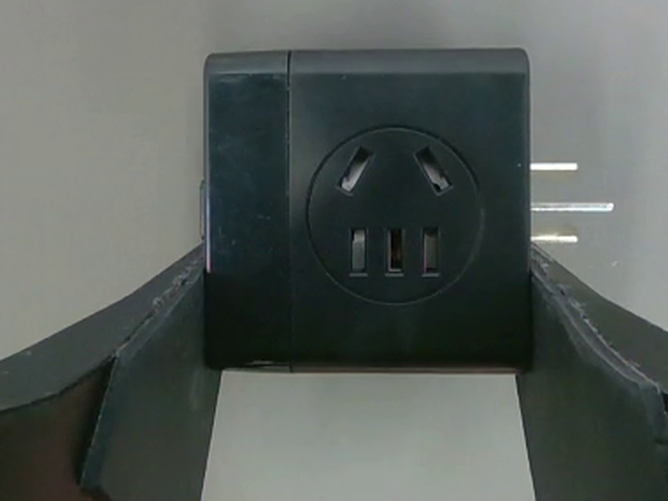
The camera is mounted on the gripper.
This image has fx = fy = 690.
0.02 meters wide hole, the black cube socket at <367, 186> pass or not No
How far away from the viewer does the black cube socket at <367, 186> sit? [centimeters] ~11.9 centimeters
